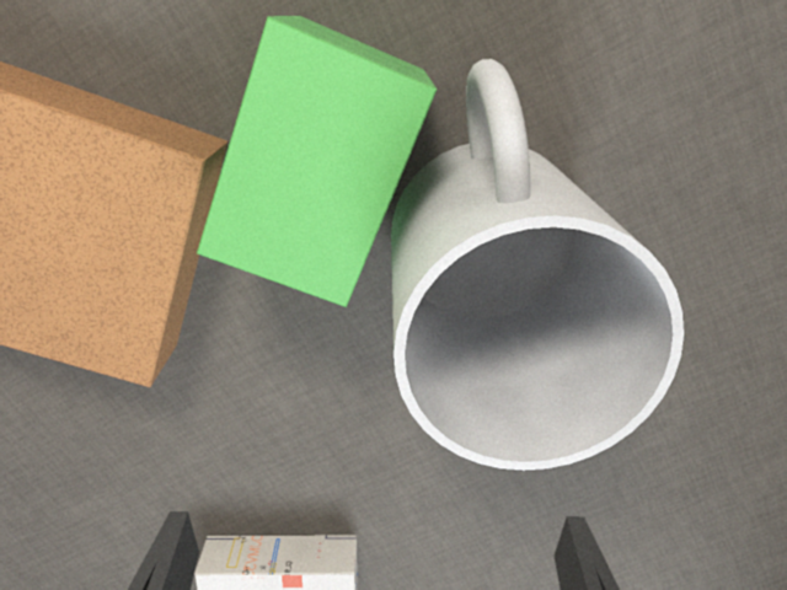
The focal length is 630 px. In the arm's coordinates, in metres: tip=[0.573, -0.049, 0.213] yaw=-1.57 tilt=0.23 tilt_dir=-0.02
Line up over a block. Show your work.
Block: at (314, 157)
Where the gripper would land: (382, 234)
Gap right in the image ~ -0.021 m
Gap up in the image ~ 0.048 m
Image right, in the arm's axes = (cos(yaw), sin(yaw)) = (cos(-1.57), sin(-1.57)) = (0.001, -1.000)
Image up, in the arm's axes = (-sin(yaw), cos(yaw)) = (1.000, 0.001)
Move = gap right * image right + gap up * image up = -0.021 * (0.001, -1.000) + 0.048 * (1.000, 0.001) = (0.048, 0.021) m
Target = tip + move = (0.573, -0.049) + (0.048, 0.021) = (0.621, -0.028) m
Length of the move = sqrt(0.048**2 + 0.021**2) = 0.052 m
Lined up before the move (within 0.02 m)? 0.052 >= 0.02, so no
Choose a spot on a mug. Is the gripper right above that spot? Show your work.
Mug: at (523, 302)
Where the gripper would land: (382, 234)
Gap right in the image ~ 0.065 m
Gap up in the image ~ -0.031 m
Image right, in the arm's axes = (cos(yaw), sin(yaw)) = (cos(-1.57), sin(-1.57)) = (0.001, -1.000)
Image up, in the arm's axes = (-sin(yaw), cos(yaw)) = (1.000, 0.001)
Move = gap right * image right + gap up * image up = 0.065 * (0.001, -1.000) + (-0.031) * (1.000, 0.001) = (-0.031, -0.065) m
Target = tip + move = (0.573, -0.049) + (-0.031, -0.065) = (0.542, -0.114) m
Length of the move = sqrt((-0.031)**2 + (-0.065)**2) = 0.072 m
Lined up (within 0.02 m)? 0.072 >= 0.02, so no
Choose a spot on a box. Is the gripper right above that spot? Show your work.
Box: at (278, 563)
Where the gripper would land: (382, 234)
Gap right in the image ~ -0.052 m
Gap up in the image ~ -0.177 m
Image right, in the arm's axes = (cos(yaw), sin(yaw)) = (cos(-1.57), sin(-1.57)) = (0.001, -1.000)
Image up, in the arm's axes = (-sin(yaw), cos(yaw)) = (1.000, 0.001)
Move = gap right * image right + gap up * image up = -0.052 * (0.001, -1.000) + (-0.177) * (1.000, 0.001) = (-0.177, 0.052) m
Target = tip + move = (0.573, -0.049) + (-0.177, 0.052) = (0.396, 0.003) m
Length of the move = sqrt((-0.177)**2 + 0.052**2) = 0.184 m
Lined up (within 0.02 m)? 0.184 >= 0.02, so no
